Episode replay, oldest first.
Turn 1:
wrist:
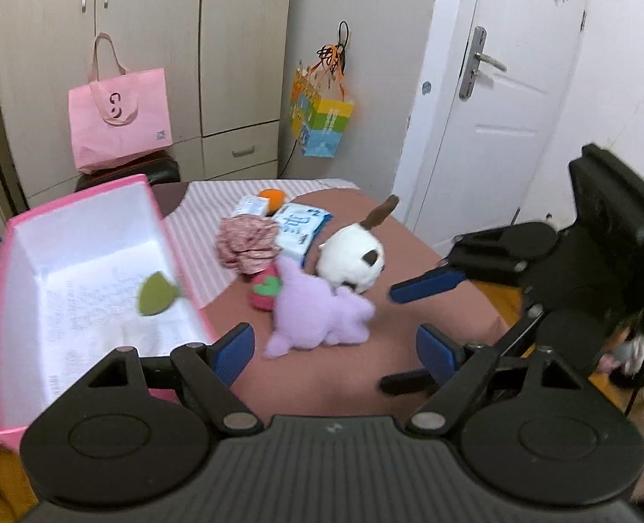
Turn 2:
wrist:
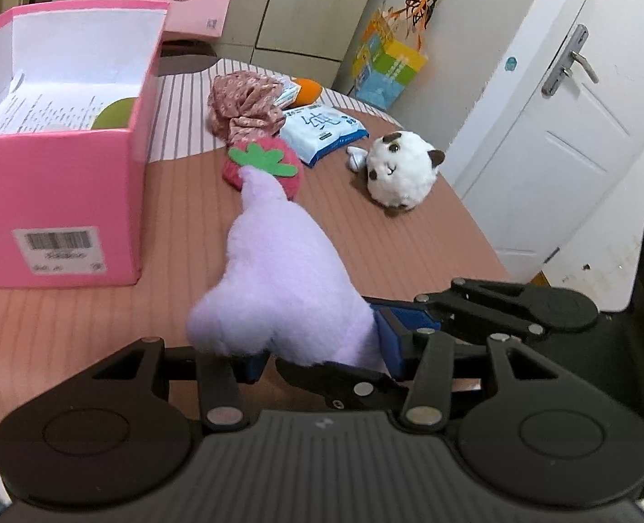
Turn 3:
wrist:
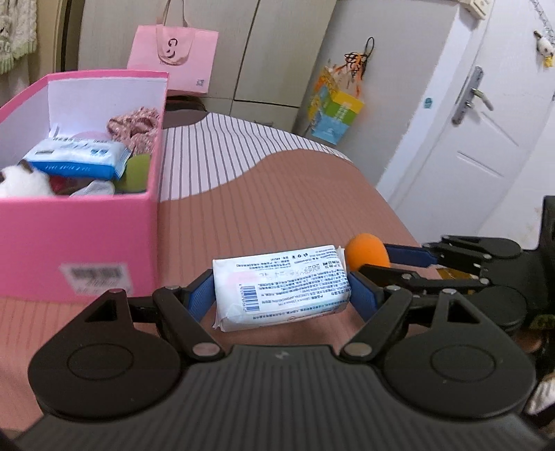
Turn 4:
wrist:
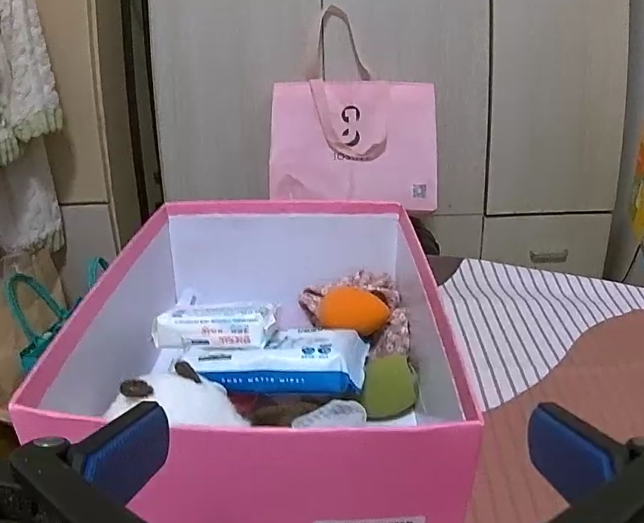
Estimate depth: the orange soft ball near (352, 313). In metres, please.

0.397 m

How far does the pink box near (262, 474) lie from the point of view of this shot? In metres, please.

0.214 m

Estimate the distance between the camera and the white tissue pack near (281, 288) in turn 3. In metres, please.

0.137 m

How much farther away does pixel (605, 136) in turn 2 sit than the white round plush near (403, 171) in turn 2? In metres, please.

0.485 m

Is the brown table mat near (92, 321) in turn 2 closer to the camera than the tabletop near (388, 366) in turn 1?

yep

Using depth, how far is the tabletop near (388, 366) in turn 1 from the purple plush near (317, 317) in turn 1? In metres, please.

0.101 m

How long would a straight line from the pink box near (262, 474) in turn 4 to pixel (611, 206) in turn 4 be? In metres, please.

1.260 m

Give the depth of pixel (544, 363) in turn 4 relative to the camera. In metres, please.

0.429 m

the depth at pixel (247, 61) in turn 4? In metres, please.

1.064 m

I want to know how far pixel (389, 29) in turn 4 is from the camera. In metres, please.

1.052 m

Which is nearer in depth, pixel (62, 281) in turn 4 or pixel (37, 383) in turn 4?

pixel (37, 383) in turn 4

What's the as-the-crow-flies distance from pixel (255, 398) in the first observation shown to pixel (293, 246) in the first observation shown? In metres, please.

0.204 m

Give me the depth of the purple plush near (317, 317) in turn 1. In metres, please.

0.295 m

